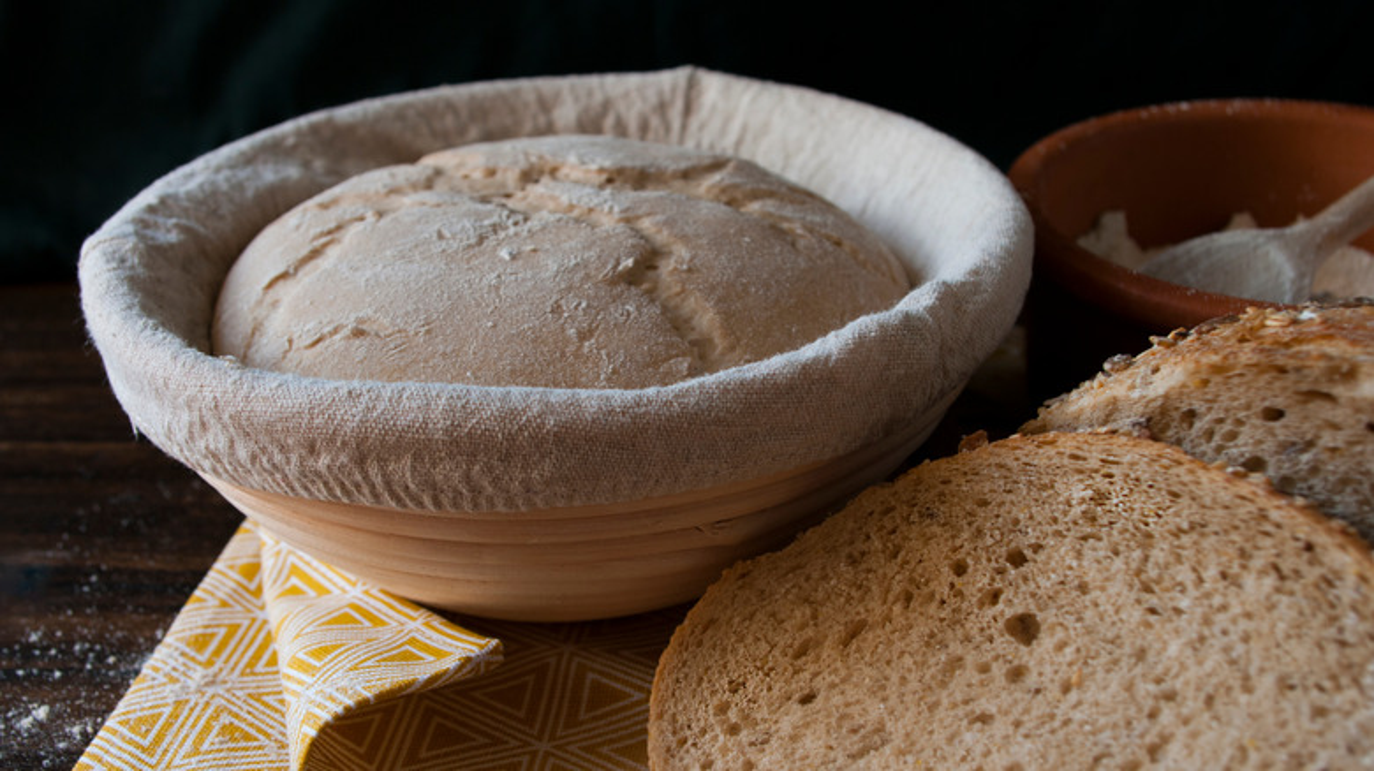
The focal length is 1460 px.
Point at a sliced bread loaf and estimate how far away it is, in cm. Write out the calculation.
Pixel: (1251, 402)
Edge pixels: (1050, 402), (1371, 412)
Apparent size = √((1371 − 1050)² + (412 − 402)²) = 321 px
Physical size ≈ 7.2 cm
Depth = focal length × physical size ÷ apparent size = 1460 × 7.2 ÷ 321 = 32.7 cm
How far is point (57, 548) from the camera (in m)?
0.466
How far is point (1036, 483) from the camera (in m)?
0.343
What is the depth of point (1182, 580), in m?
0.312
